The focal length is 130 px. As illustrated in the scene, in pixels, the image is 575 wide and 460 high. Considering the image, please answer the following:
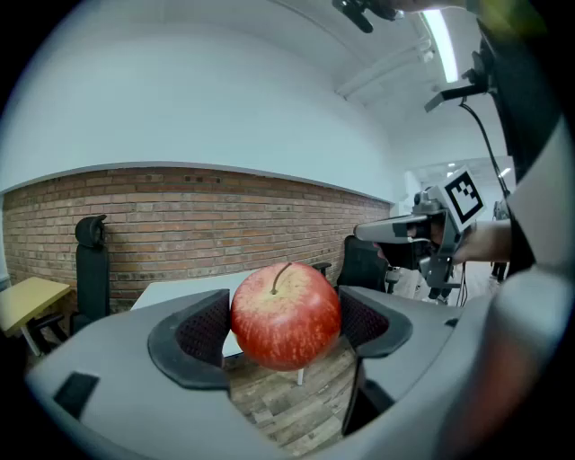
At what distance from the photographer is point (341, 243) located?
57.39 inches

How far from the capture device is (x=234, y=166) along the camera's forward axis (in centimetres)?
69.6

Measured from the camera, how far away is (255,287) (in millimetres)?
78

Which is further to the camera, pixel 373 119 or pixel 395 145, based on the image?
pixel 395 145

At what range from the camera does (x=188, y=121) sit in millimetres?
522

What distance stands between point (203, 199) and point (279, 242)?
0.605 meters

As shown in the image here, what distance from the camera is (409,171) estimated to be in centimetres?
211.6

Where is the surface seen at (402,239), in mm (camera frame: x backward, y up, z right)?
(-153, -15, 155)

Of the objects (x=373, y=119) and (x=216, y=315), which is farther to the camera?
(x=373, y=119)

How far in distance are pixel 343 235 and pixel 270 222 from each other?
913 mm

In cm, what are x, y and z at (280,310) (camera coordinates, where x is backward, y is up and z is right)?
(-6.3, -4.2, -0.4)

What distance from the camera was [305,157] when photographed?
963mm

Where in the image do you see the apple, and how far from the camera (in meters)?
(286,314), 0.061 meters

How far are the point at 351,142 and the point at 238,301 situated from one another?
1.790m

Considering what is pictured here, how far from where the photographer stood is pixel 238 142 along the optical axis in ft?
2.267

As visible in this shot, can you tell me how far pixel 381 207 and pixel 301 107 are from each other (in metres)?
2.058

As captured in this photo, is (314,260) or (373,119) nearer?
(314,260)

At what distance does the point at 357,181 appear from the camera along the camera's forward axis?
138.7 cm
